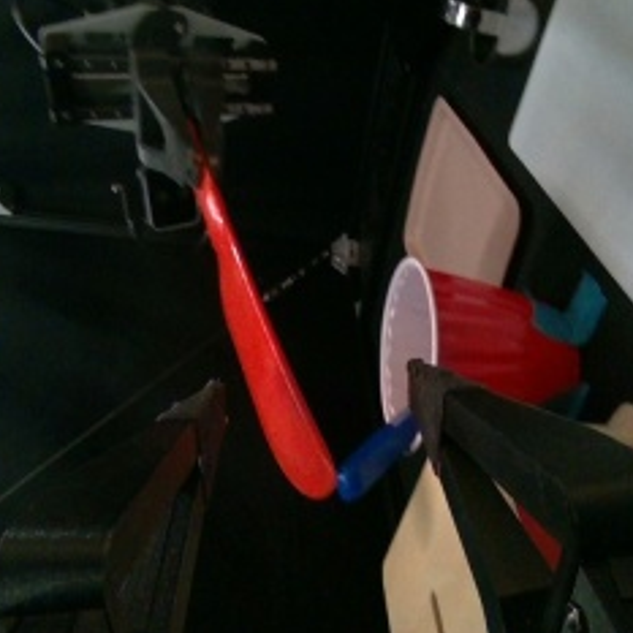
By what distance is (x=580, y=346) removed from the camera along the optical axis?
287 mm

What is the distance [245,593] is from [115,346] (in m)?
0.38

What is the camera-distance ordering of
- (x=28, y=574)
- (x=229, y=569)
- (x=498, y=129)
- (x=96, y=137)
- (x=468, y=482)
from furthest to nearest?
(x=96, y=137)
(x=229, y=569)
(x=498, y=129)
(x=468, y=482)
(x=28, y=574)

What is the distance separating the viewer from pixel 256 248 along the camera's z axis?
93.2 centimetres

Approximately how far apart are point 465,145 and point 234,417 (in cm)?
43.8

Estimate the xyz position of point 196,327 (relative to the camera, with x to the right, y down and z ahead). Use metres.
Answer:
(-0.216, 0.015, 0.755)

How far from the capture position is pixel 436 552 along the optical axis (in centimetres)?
23.5

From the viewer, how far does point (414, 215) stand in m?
0.59

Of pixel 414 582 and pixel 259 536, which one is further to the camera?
pixel 259 536

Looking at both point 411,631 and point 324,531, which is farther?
point 324,531

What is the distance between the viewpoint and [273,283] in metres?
0.87

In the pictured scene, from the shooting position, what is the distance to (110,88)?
27.9 cm

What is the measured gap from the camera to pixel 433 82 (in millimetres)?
549

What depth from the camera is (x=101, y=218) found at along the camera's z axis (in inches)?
34.06

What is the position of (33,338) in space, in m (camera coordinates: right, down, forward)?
(-0.473, 0.027, 0.684)

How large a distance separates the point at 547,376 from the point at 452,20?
22.8 centimetres

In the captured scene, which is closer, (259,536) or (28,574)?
(28,574)

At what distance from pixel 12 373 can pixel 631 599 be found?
2.550ft

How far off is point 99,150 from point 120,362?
0.33m

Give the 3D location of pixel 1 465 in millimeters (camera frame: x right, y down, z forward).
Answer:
(-430, 153, 552)

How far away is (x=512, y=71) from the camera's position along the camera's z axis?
383 millimetres

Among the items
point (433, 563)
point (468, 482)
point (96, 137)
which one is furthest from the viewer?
point (96, 137)

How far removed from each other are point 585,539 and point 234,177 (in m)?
0.85
